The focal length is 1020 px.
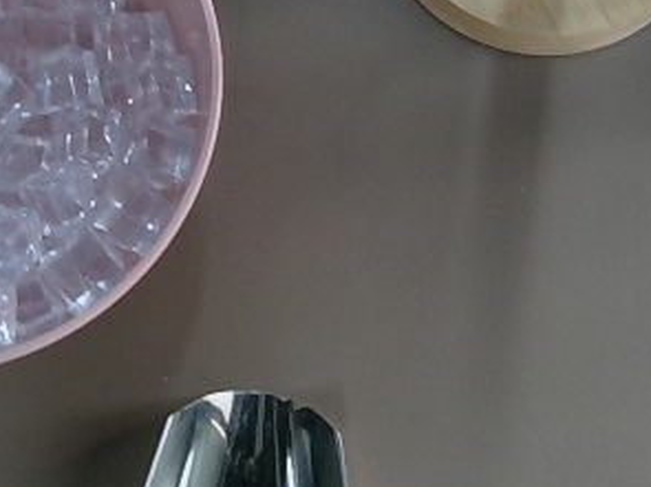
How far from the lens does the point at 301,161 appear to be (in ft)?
1.46

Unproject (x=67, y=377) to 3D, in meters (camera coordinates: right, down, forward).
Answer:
(-0.109, 0.057, 0.428)

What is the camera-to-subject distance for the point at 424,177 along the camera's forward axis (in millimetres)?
446

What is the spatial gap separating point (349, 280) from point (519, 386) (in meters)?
0.09

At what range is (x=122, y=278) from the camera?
34.3 centimetres

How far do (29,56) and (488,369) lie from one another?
229 millimetres

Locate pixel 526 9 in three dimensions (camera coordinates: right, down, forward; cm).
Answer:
(8.7, -10.1, 44.2)

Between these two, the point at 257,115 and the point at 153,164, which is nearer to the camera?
the point at 153,164

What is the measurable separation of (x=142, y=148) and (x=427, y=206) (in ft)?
0.42

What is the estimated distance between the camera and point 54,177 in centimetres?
38.8

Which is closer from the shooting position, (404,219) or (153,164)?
(153,164)

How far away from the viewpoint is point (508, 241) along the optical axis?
44.4 cm

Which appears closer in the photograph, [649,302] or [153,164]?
[153,164]

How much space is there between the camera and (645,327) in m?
0.44

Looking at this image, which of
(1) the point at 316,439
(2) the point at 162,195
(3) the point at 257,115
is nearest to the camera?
(2) the point at 162,195

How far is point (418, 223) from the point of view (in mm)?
443

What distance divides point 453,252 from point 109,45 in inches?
6.62

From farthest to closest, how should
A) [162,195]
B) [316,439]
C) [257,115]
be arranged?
[257,115], [316,439], [162,195]

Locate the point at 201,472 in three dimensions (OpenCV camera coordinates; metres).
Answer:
(-0.049, 0.091, 0.406)

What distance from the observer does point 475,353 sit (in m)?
0.44

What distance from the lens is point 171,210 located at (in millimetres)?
354

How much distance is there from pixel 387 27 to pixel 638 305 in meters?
0.16

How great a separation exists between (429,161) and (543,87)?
0.06 m
